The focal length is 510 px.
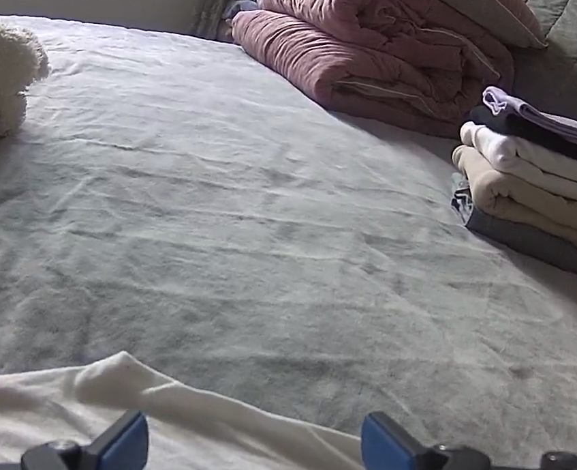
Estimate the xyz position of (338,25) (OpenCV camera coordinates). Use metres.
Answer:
(0.103, -0.421, 0.961)

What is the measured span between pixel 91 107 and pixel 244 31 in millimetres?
847

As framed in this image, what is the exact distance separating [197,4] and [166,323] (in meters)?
2.237

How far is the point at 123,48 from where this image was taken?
3.278 ft

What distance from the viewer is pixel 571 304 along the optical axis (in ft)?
1.586

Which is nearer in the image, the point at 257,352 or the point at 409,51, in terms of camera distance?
the point at 257,352

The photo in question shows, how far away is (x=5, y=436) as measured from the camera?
0.518 feet

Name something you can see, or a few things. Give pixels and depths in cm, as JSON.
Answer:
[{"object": "bed", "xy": [227, 229], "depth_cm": 38.1}, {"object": "rolled pink duvet", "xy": [363, 39], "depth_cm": 97.1}]

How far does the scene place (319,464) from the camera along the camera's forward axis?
19.9cm

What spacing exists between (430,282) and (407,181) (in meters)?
0.261

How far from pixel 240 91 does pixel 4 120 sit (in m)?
0.517

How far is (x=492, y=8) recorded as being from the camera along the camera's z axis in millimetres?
971

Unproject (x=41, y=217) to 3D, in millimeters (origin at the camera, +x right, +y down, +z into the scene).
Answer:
(-165, -15, 314)

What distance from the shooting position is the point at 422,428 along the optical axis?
247 millimetres

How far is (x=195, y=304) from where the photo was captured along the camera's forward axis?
0.934 ft

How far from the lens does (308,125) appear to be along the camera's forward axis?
75.4 cm

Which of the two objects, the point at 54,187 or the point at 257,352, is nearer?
the point at 257,352

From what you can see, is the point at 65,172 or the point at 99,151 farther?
the point at 99,151
